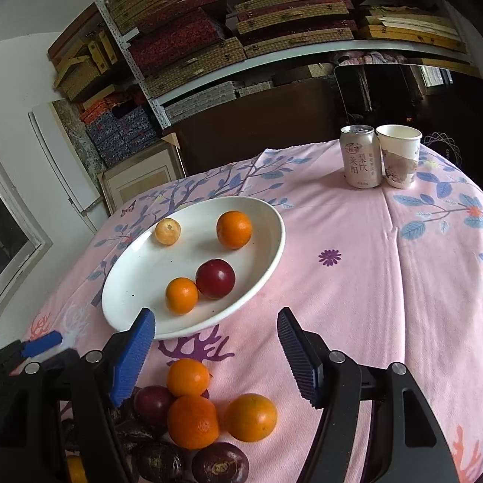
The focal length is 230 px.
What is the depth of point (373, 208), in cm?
24.9
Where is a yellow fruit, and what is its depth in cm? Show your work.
Pixel: (167, 232)
Endpoints: (161, 243), (173, 219)
Apparent span = √((173 - 161)² + (243 - 219)²) = 27 px
True span ≈ 4.2 cm
Distance from the camera = focal length × true span / apparent span = 230 × 4.2 / 27 = 35.8 cm
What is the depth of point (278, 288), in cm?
22.9
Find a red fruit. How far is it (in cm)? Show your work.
Pixel: (214, 277)
Endpoints: (201, 264), (229, 292)
Apparent span = √((229 - 201)² + (292 - 264)²) = 40 px
True span ≈ 3.9 cm
Distance from the camera = focal length × true span / apparent span = 230 × 3.9 / 40 = 22.4 cm
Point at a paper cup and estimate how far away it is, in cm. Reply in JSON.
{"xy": [402, 165], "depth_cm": 22.2}
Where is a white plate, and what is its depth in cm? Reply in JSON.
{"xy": [136, 284], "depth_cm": 32.4}
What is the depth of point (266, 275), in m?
0.20
